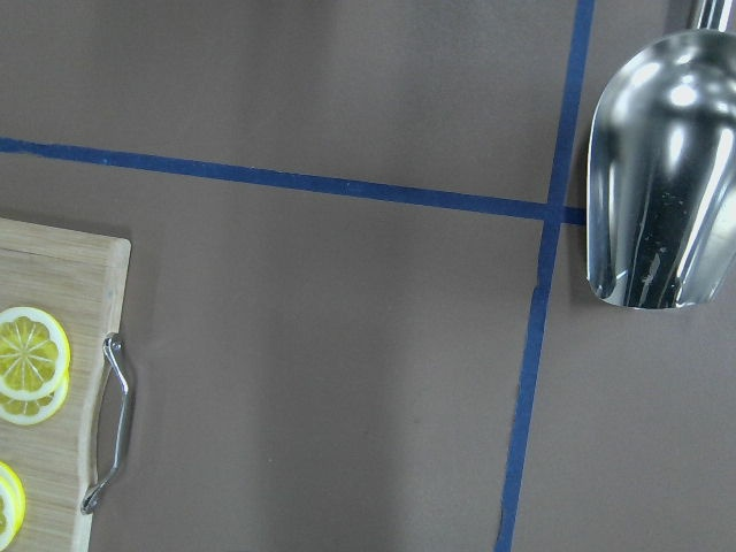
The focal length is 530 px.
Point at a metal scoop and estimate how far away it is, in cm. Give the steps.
Pixel: (662, 137)
Endpoints: (661, 39), (661, 307)
Span in the image = 307 − 39 = 268 px
Real span ≈ 14.2 cm
Depth = focal length × real span / span in the image = 530 × 14.2 / 268 = 28.1 cm
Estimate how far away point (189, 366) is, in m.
0.35
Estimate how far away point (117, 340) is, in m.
0.35
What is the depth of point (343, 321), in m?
0.34
